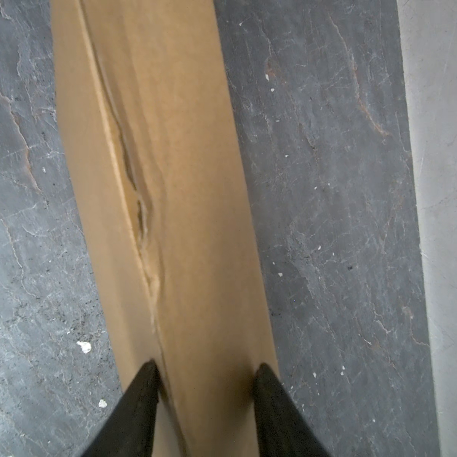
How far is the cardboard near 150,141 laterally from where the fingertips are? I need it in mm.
14 mm to the left.

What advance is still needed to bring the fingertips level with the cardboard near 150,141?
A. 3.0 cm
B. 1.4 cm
B.

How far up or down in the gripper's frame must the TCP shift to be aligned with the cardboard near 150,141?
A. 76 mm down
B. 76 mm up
B.

